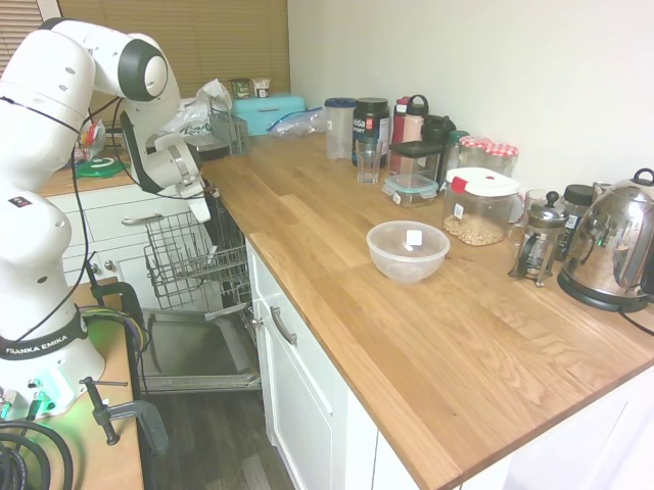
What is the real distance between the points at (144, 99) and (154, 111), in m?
0.035
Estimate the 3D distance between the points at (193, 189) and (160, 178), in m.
0.102
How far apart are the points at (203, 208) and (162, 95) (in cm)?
35.3
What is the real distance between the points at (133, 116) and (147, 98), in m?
0.061
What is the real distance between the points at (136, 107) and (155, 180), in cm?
22.7
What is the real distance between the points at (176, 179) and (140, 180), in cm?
8.8
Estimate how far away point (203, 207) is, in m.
1.134
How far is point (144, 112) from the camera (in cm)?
86.5
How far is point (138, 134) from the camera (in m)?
0.913
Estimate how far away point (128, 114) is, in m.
0.873
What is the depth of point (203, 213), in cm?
113.7
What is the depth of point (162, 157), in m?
1.039
